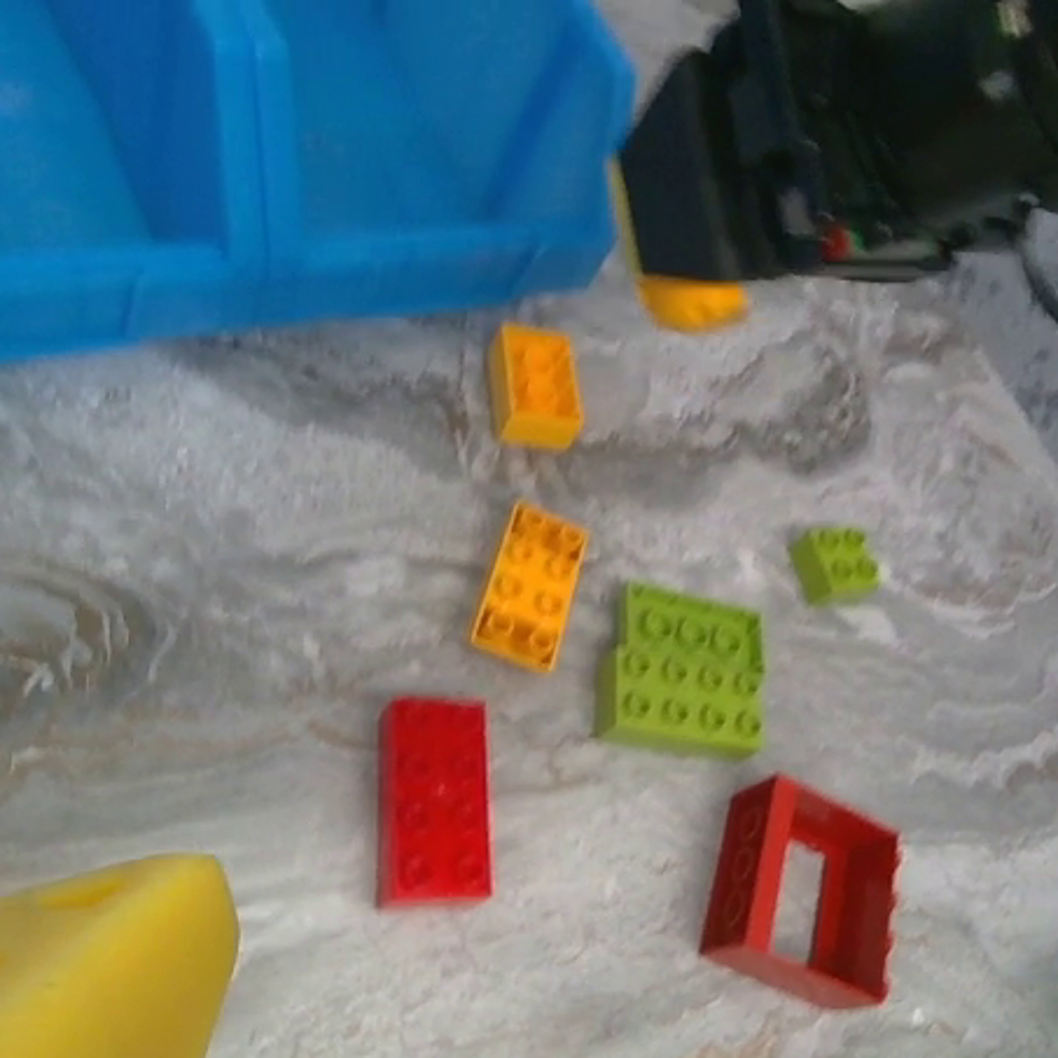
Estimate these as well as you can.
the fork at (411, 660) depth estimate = not in this picture
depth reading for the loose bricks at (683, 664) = 35.1 centimeters
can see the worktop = yes
